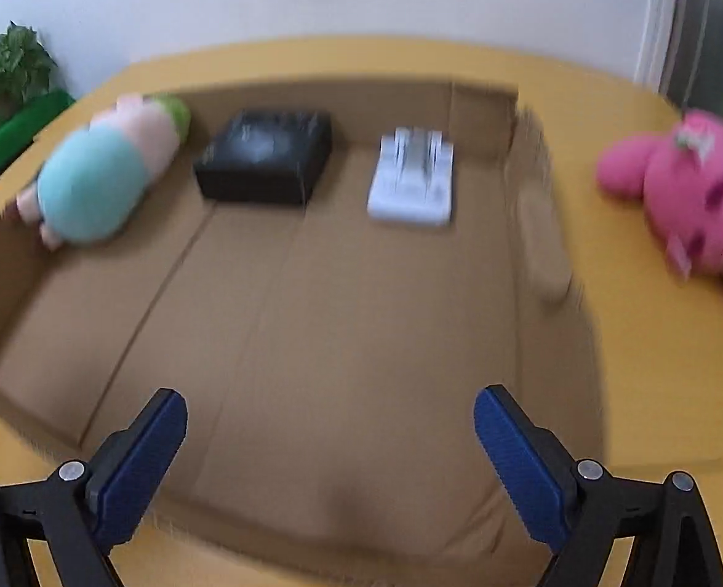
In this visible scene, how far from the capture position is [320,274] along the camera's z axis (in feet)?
0.84

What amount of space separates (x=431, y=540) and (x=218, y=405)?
5.40 inches

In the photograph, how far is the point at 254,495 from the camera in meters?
0.17

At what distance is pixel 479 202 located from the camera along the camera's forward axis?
0.970 feet

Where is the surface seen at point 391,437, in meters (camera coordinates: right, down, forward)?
(0.016, 0.075, 0.189)

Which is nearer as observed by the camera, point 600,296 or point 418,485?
point 418,485

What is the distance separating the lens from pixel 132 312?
0.24 meters

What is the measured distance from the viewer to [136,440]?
0.243 ft

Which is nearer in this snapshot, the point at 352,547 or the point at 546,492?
the point at 546,492

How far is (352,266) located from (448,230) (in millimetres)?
79

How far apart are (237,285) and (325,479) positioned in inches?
5.69

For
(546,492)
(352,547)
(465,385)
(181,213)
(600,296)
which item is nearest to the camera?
(546,492)

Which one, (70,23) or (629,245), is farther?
(70,23)

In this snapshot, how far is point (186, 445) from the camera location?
185 mm

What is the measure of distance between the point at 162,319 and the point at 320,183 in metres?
0.17

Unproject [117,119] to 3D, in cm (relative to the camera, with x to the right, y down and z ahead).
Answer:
(-21.7, -15.8, 26.5)

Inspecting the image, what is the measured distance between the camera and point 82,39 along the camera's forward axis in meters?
0.67

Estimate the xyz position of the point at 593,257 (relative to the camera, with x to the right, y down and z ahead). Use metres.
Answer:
(0.188, -0.027, 0.265)

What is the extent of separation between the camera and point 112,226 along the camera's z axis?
0.860 ft

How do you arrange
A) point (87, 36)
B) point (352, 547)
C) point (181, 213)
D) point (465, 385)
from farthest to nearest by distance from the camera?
point (87, 36) → point (181, 213) → point (465, 385) → point (352, 547)

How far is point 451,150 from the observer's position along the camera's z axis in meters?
0.30

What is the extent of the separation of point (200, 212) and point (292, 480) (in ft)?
0.77

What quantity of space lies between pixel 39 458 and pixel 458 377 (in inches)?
11.24
